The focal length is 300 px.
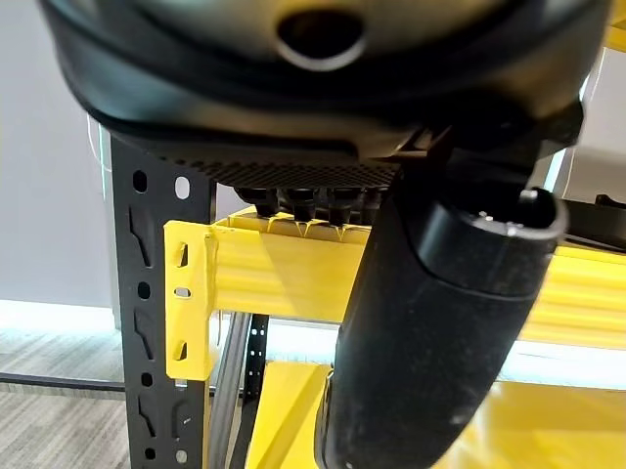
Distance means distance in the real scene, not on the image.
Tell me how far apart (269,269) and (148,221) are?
7.6 centimetres

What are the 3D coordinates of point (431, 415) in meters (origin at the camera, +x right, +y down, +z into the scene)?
(0.022, 0.036, 0.063)

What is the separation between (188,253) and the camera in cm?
17.3

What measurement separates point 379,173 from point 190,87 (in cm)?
4.4

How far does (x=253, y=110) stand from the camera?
0.147 feet

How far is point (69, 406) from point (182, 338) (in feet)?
2.832

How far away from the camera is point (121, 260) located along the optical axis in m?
0.180

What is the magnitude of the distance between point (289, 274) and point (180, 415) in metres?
0.139

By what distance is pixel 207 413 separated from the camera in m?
0.222

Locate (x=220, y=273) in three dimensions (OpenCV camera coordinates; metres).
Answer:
(-0.062, 0.015, 0.177)

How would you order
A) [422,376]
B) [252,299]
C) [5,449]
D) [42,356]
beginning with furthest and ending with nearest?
[42,356] → [5,449] → [252,299] → [422,376]

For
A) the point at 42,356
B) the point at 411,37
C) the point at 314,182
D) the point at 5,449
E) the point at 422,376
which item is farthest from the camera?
the point at 42,356

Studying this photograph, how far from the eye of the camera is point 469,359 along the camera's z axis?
57 mm

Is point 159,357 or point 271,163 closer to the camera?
point 271,163

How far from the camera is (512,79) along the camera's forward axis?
0.137 feet

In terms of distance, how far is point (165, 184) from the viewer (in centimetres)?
16.9

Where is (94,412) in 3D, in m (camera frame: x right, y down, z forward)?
(-0.574, 0.411, 0.741)

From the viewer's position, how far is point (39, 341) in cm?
99.1

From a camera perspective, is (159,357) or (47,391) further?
(47,391)

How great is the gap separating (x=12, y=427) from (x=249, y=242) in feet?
3.082

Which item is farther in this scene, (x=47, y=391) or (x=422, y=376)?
(x=47, y=391)

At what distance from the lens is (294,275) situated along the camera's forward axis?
17.3 cm

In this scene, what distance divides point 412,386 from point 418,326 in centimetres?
1.4
